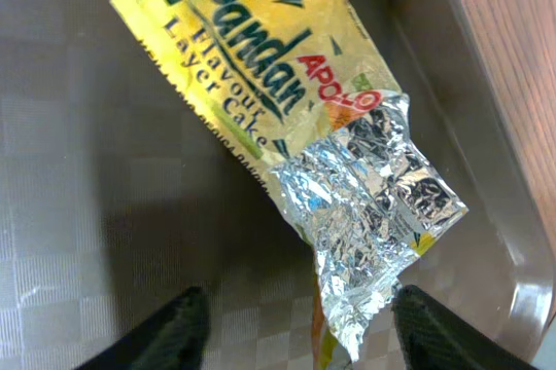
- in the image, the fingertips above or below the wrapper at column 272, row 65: Below.
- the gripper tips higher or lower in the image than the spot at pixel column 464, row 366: Higher.
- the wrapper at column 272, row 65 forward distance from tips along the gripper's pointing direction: 2.2cm.
